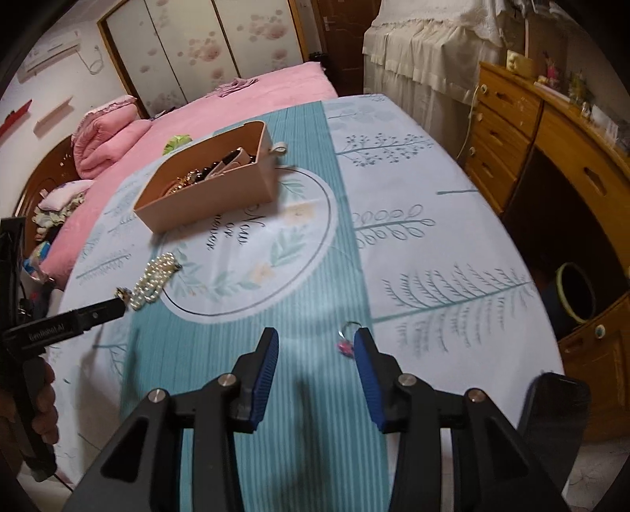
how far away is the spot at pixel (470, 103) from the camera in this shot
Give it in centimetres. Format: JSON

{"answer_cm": 66.9}

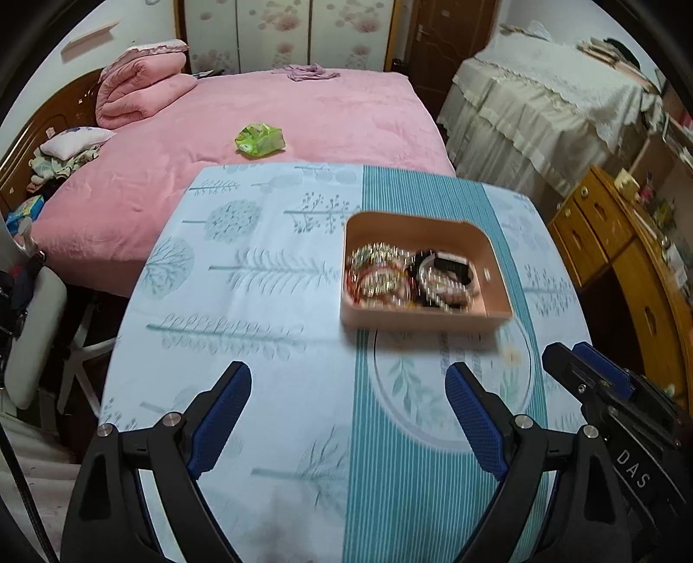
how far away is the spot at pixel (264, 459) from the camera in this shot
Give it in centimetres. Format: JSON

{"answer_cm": 19.4}

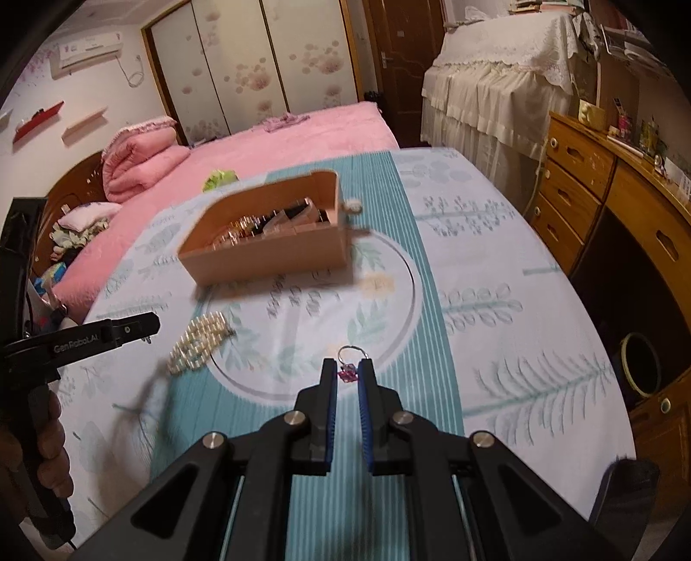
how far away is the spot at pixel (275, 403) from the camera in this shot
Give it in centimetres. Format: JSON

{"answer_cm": 16.5}

